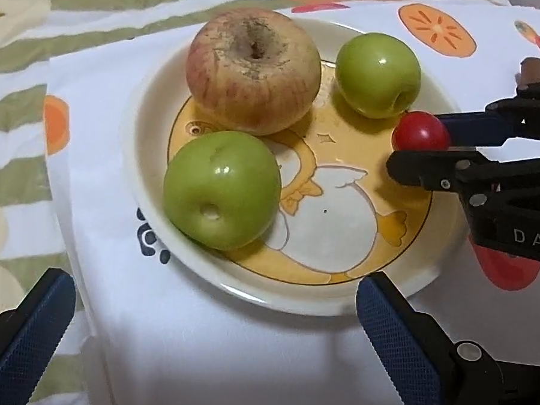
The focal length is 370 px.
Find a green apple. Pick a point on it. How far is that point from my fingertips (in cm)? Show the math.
Where the fingertips would meet: pixel (215, 267), depth ≈ 13.1 cm
Green apple: pixel (221, 185), depth ≈ 14.9 cm
Forward = object depth − fingertip depth = 14.9 − 13.1 = 1.8 cm
Right of the fingertips ≈ 0.2 cm
Down from the fingertips ≈ -2.9 cm
Distance = √(forward² + right² + down²) = √(1.8² + 0.2² + (-2.9)²) = 3.4 cm
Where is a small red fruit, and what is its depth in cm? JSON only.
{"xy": [417, 130], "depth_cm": 16.5}
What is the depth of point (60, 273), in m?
0.104
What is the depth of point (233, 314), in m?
0.166
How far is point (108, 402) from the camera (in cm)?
12.6
